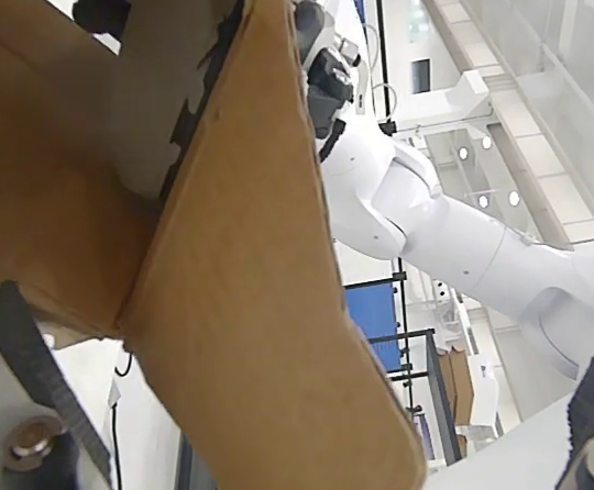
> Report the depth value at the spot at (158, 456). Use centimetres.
194.2 centimetres.
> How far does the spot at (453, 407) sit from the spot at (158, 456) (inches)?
45.2 inches.
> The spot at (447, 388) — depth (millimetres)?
2016 millimetres.
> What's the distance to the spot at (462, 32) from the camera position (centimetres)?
629.7 centimetres.
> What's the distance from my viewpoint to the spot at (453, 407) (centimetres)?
199.6 centimetres.
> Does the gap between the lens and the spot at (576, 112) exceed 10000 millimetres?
No.
